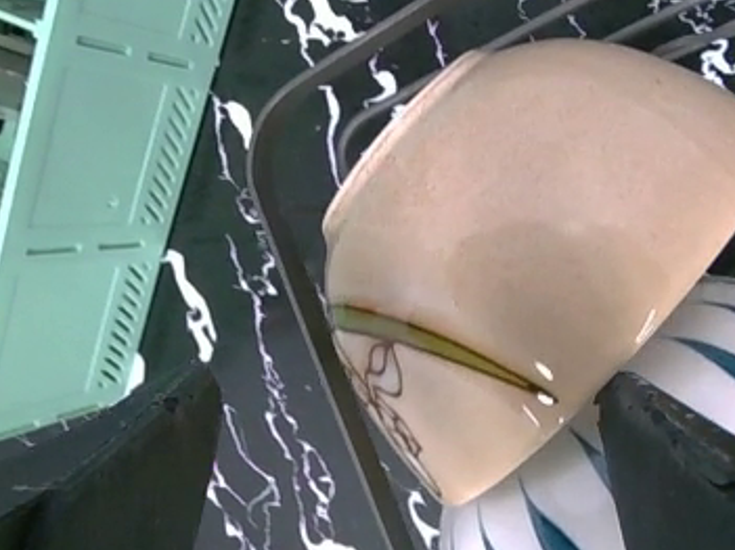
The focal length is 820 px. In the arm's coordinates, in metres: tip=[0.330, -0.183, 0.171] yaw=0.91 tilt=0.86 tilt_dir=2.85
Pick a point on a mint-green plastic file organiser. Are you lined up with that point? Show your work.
Mint-green plastic file organiser: pixel (128, 80)
Spot straight below the gripper: (423, 377)
Error right in the image ≈ -0.165 m
Error up in the image ≈ 0.081 m
Image right, in the arm's axes = (cos(yaw), sin(yaw)) = (cos(0.91), sin(0.91)) = (0.614, 0.790)
Image up, in the arm's axes = (-sin(yaw), cos(yaw)) = (-0.790, 0.614)
Move = error right × image right + error up × image up = -0.165 × (0.614, 0.790) + 0.081 × (-0.790, 0.614) = (-0.165, -0.081) m
Target = tip + move = (0.330, -0.183) + (-0.165, -0.081) = (0.165, -0.264) m
Distance to move = √((-0.165)² + (-0.081)²) = 0.184 m
Lined up (within 0.02 m)? 0.184 ≥ 0.02, so no
